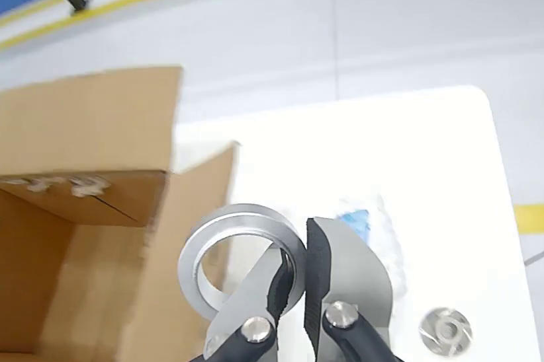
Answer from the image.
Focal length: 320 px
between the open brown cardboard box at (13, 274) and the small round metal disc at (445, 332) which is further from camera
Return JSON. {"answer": "open brown cardboard box"}
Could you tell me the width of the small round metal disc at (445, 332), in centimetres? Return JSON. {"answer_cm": 5.7}
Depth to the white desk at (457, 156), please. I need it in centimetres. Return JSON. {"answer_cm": 43.9}
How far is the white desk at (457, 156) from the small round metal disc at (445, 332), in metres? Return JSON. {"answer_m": 0.236}
